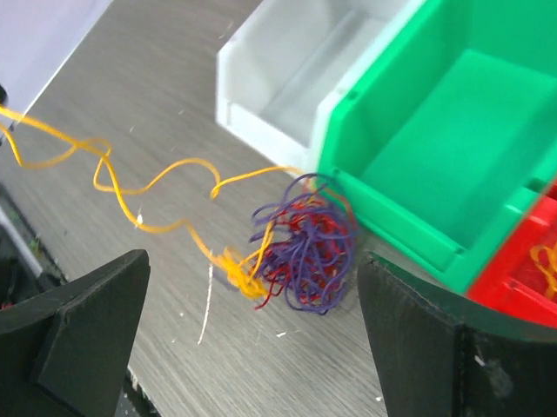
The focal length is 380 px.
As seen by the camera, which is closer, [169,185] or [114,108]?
[169,185]

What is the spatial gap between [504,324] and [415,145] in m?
0.238

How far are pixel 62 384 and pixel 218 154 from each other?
0.304 meters

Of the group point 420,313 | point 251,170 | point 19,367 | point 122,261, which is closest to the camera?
point 19,367

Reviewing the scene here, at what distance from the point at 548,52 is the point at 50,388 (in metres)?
0.327

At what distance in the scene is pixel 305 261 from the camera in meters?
0.243

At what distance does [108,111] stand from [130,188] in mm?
130

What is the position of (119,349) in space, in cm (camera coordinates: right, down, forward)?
(-5.1, 4.5, 11.7)

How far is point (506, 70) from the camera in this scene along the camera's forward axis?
0.290 metres

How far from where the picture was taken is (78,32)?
570 millimetres

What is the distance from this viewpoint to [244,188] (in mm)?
344

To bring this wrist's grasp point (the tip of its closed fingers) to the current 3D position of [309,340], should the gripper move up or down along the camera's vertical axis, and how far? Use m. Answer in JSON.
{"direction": "down", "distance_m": 0.077}

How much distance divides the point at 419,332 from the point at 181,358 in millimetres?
260

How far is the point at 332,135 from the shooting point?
0.248 m

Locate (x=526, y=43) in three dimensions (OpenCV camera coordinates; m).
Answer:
(0.170, -0.114, 0.267)

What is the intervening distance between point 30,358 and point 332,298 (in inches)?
8.47

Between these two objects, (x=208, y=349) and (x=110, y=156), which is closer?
(x=208, y=349)

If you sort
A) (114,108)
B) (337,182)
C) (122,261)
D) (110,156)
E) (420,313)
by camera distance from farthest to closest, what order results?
(114,108) > (110,156) > (337,182) > (122,261) > (420,313)

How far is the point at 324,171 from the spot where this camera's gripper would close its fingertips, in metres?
0.134

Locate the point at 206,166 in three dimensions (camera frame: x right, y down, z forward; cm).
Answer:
(-7.1, -4.2, 37.0)

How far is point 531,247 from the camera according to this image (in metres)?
0.187

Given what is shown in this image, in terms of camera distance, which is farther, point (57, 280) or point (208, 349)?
point (57, 280)

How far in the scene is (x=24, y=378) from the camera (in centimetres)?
6.8

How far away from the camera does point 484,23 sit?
0.276 metres

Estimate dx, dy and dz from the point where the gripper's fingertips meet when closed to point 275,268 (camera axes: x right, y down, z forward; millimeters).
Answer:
(9, 20, 99)

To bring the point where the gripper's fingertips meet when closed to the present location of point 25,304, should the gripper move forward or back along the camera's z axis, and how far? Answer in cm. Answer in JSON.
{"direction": "back", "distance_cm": 6.1}

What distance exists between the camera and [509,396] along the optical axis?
63 millimetres
